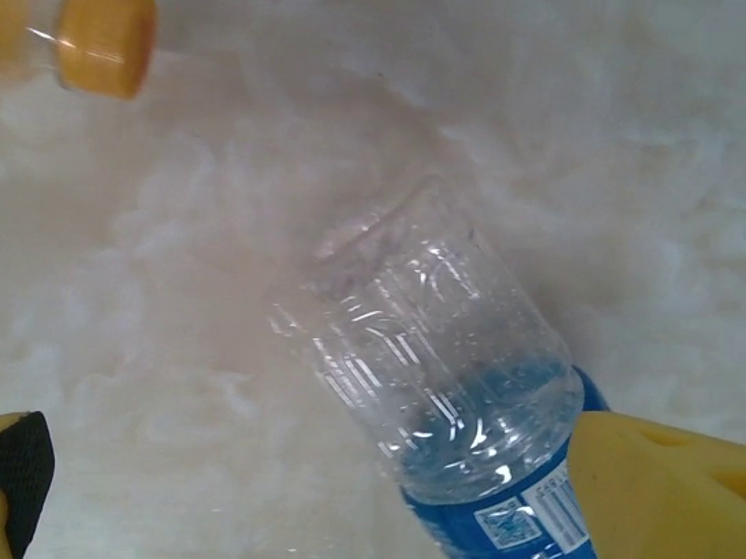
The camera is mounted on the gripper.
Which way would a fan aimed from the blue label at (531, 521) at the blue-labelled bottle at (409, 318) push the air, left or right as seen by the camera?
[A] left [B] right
A

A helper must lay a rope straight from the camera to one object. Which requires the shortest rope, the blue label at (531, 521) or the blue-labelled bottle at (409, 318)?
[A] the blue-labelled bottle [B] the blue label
B

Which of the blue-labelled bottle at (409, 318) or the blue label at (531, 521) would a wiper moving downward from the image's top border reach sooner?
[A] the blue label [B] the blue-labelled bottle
B

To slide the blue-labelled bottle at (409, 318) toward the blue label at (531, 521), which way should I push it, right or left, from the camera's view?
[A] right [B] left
A

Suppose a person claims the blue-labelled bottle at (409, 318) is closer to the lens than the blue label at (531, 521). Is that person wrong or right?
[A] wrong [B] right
A

